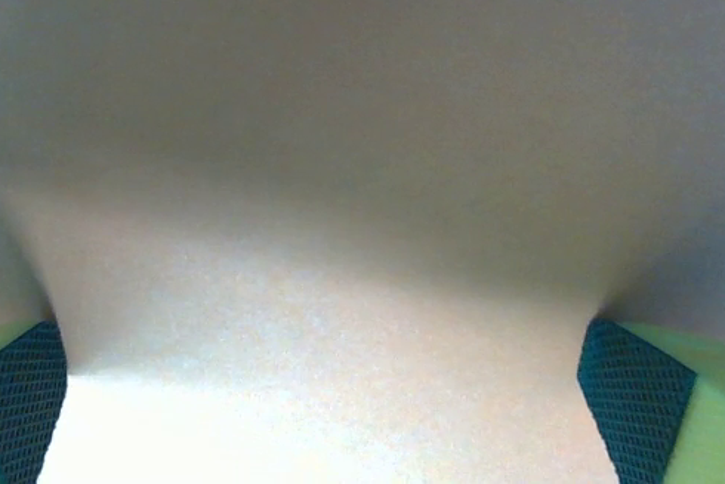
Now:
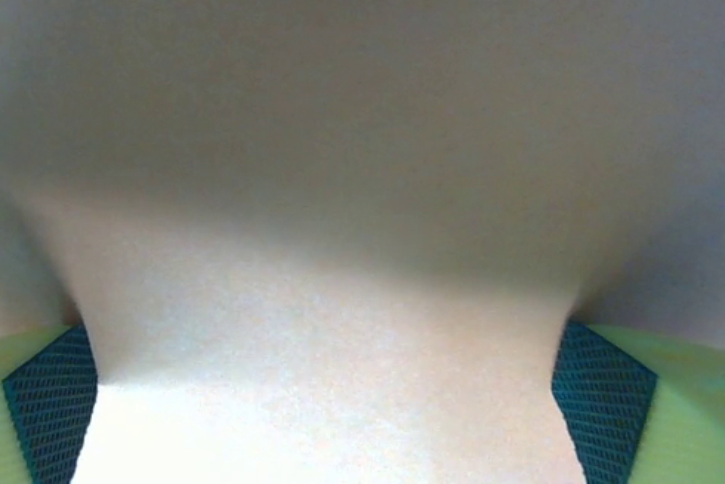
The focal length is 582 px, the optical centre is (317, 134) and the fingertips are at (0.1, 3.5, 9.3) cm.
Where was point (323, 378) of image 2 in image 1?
[323, 373]
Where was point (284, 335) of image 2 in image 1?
[280, 331]
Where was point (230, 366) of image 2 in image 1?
[217, 359]
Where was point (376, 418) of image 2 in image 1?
[384, 414]
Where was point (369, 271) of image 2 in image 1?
[372, 277]
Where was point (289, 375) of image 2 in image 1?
[285, 370]
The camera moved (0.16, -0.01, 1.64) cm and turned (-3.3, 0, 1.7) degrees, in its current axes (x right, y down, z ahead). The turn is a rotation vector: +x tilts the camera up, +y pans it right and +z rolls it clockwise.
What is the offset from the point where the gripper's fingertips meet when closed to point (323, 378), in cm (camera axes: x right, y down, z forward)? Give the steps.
Same point in image 1: (323, 373)
Lens distortion: small
With the camera's turn undone = (323, 373) rotated by (3.3, 0, -1.7) degrees = (329, 334)
Shift in y = 334 − 378 = -44 px
Pixels from centre = 334 − 134 = 200 px
Depth = (focal length × move down − pixels from centre × move ahead) ÷ shift = (582 × (-0.01) − 200 × 1.64) ÷ (-44) = (-5.82 − 328) ÷ (-44) = -333.82 ÷ (-44) = 7.6 cm
Right of the camera = (x − centre x) × depth ÷ focal length = (323 − 317) × 7.6 ÷ 582 = 0.1 cm
Down from the camera = (y − centre y) × depth ÷ focal length = (378 − 134) × 7.6 ÷ 582 = 3.2 cm
Offset = (right, down, depth) − fingertips = (0.1, 3.2, 7.6) − (0.1, 3.5, 9.3) = (0.0, -0.3, -1.7) cm
Is that point where the fingertips would close? yes
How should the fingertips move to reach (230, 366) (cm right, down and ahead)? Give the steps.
Same point in image 1: (217, 359)
Lens distortion: small
With the camera's turn undone = (217, 359) rotated by (3.3, 0, -1.7) degrees = (225, 324)
Shift in y = 324 − 366 = -42 px
Pixels from centre = 324 − 134 = 190 px
Depth = (focal length × move down − pixels from centre × move ahead) ÷ shift = (582 × (-0.01) − 190 × 1.64) ÷ (-42) = (-5.82 − 311.6) ÷ (-42) = -317.42 ÷ (-42) = 7.6 cm
Right of the camera = (x − centre x) × depth ÷ focal length = (230 − 317) × 7.6 ÷ 582 = -1.1 cm
Down from the camera = (y − centre y) × depth ÷ focal length = (366 − 134) × 7.6 ÷ 582 = 3.0 cm
Offset = (right, down, depth) − fingertips = (-1.1, 3.0, 7.6) − (0.1, 3.5, 9.3) = (-1.2, -0.5, -1.7) cm
Is that point where the fingertips would close? maybe
